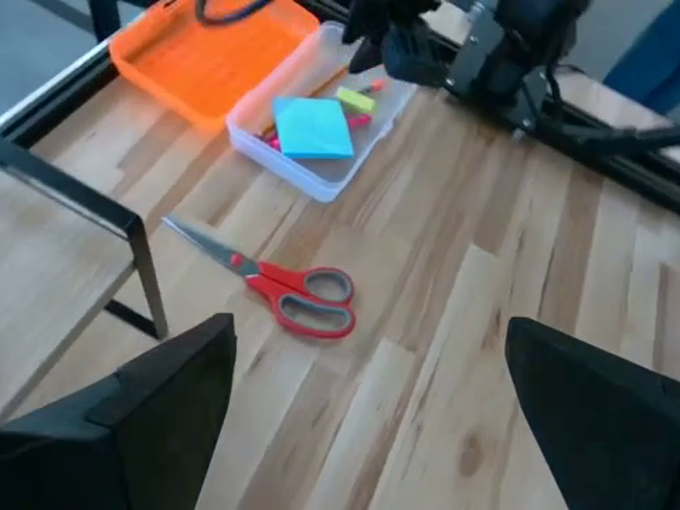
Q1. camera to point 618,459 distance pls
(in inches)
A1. Estimated at 2.8 in.

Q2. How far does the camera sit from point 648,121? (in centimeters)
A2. The depth is 66.3 cm.

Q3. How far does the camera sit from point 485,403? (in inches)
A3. Point 485,403 sits about 16.0 in away.

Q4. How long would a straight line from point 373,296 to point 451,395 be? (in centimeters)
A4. Somewhere around 11.1 cm.

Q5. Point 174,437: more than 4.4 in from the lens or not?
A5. No.

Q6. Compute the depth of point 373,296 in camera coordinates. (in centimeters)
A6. Roughly 43.0 cm from the viewpoint.

